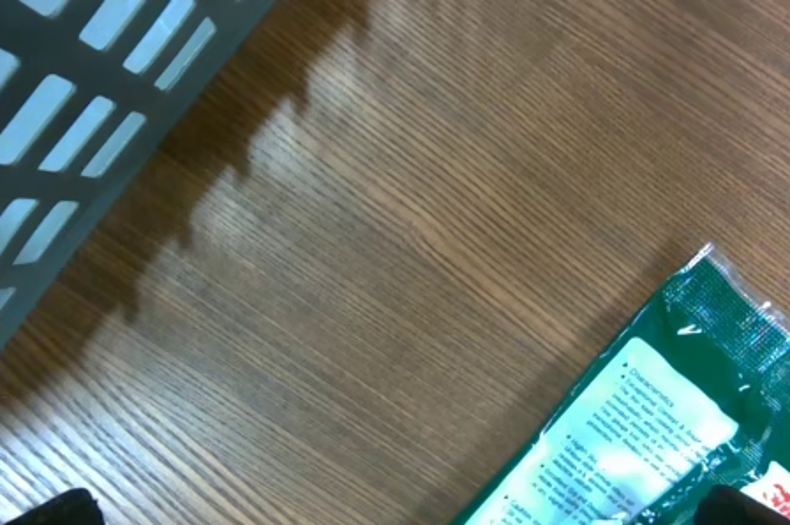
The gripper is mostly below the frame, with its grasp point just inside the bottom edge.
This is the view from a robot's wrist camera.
lateral correction for the green packet located at 713,402: right
distance camera to the green packet located at 713,402 (cm): 22.1
